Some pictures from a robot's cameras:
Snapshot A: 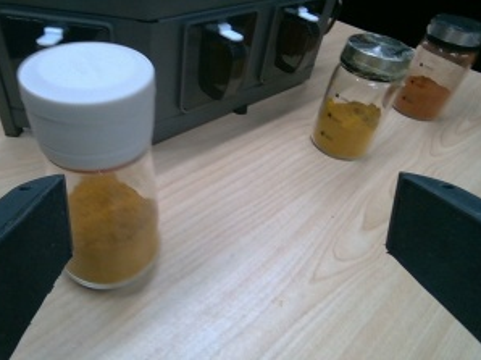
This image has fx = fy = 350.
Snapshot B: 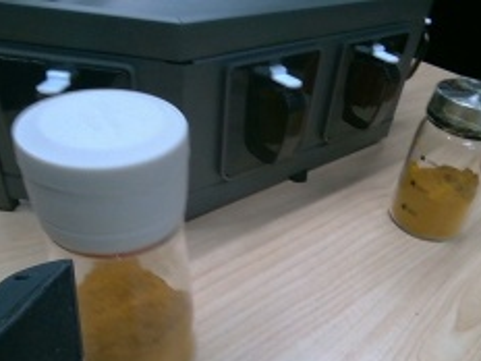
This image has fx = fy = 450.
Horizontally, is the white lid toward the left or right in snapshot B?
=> left
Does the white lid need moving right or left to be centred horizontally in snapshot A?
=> right
